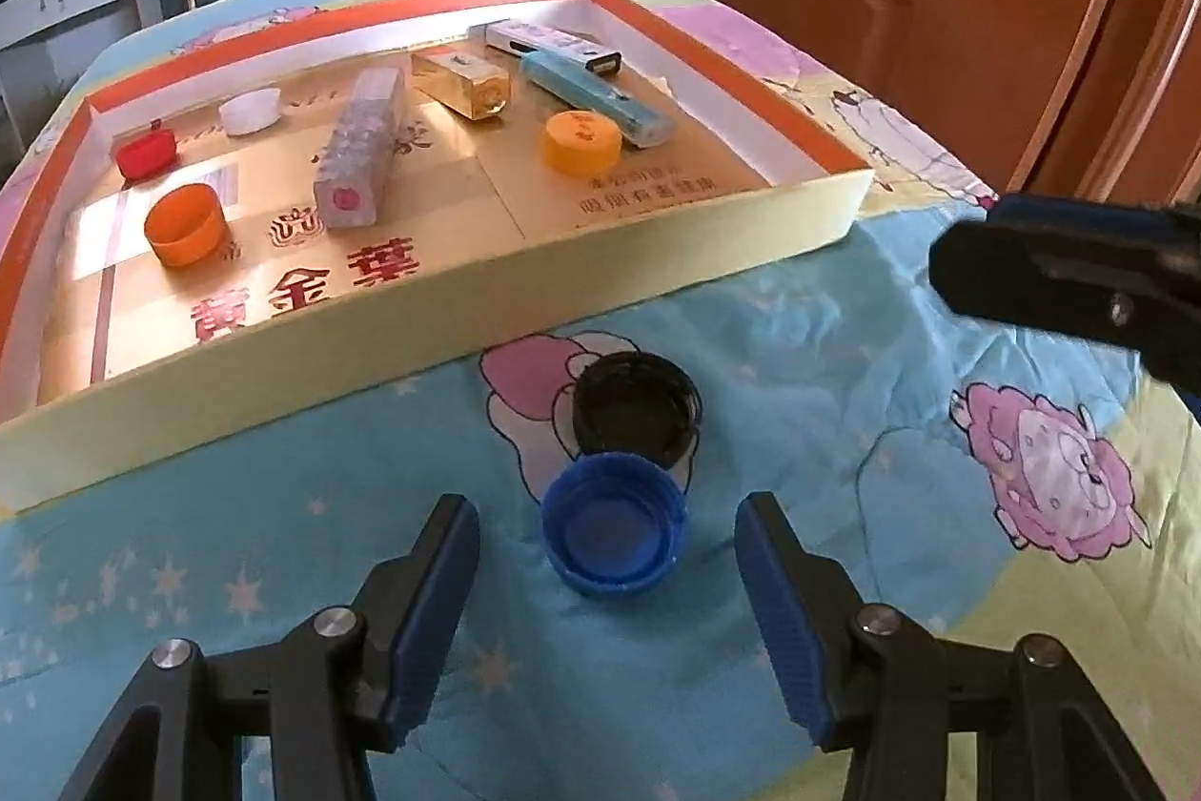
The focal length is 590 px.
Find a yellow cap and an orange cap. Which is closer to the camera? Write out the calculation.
Yellow cap: pixel (581, 142), depth ≈ 20.0 cm
Orange cap: pixel (185, 223), depth ≈ 15.9 cm
Comparison: 15.9 < 20.0
Closer: orange cap
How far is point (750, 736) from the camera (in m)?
0.098
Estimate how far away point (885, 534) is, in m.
0.129
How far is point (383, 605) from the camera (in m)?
0.079
